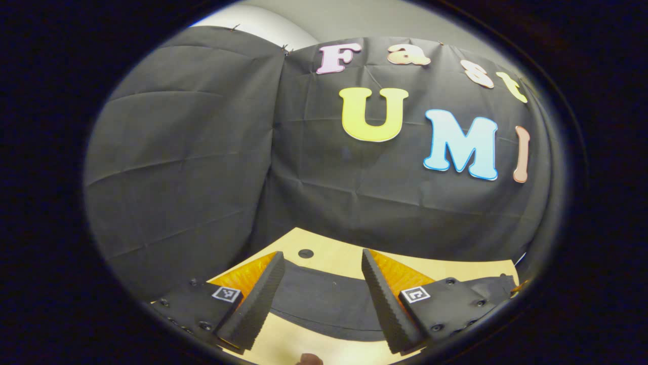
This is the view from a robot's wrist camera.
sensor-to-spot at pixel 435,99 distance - 54.3 cm
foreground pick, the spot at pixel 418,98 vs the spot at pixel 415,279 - The spot at pixel 415,279
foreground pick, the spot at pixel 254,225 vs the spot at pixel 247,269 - The spot at pixel 247,269
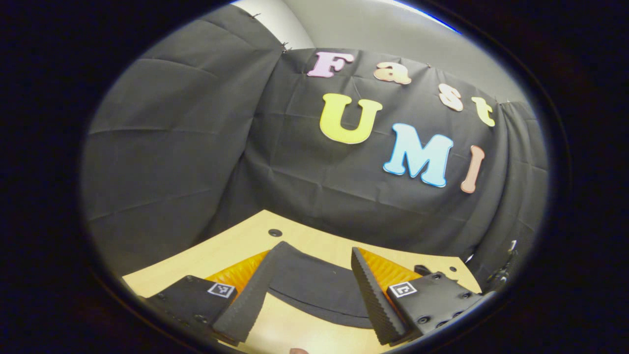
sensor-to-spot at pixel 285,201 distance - 103.1 cm
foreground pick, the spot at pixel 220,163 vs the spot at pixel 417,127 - The spot at pixel 417,127
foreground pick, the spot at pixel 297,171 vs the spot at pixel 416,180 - The spot at pixel 416,180
